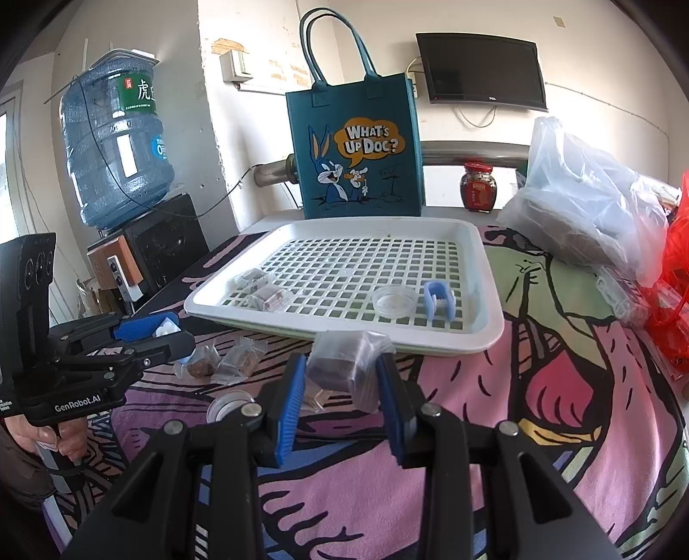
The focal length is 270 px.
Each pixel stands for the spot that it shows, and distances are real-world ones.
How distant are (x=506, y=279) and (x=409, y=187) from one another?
0.937 ft

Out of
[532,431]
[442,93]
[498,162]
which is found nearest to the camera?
[532,431]

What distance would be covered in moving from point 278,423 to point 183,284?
1.322 ft

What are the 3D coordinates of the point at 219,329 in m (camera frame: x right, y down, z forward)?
(-0.136, 0.043, 0.272)

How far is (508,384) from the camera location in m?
0.16

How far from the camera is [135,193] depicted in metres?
0.38

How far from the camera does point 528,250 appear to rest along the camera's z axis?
12.35 inches

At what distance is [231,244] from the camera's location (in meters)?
0.51

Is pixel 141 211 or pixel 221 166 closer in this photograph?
pixel 141 211

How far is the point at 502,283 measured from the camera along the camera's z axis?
0.854 ft

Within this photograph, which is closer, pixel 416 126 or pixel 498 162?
pixel 416 126

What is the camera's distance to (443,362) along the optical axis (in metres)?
0.19

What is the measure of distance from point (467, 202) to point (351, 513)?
1.820ft

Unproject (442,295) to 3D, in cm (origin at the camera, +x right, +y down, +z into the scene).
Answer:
(8.8, 0.4, 22.0)

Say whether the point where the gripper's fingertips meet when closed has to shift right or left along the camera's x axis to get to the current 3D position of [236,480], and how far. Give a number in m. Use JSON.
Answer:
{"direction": "left", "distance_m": 0.026}

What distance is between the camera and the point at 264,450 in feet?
0.21

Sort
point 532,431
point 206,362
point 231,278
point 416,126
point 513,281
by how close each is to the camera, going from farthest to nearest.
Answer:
point 416,126 > point 231,278 > point 513,281 > point 206,362 > point 532,431

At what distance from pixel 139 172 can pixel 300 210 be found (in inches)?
16.08

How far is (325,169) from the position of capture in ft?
1.68

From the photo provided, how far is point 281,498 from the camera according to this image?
0.12 m

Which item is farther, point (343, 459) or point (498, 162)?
point (498, 162)

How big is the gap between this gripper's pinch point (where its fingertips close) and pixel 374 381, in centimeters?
1.9

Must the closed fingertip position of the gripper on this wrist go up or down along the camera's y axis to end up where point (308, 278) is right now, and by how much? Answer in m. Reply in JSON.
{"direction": "up", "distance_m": 0.052}

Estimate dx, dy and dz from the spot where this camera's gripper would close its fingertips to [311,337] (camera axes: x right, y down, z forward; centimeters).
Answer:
(-2.3, -0.2, 6.5)

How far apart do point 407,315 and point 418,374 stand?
0.06 m

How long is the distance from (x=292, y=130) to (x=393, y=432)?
0.56 metres

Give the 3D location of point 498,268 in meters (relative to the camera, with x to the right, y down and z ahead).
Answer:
(0.196, -0.028, 0.287)
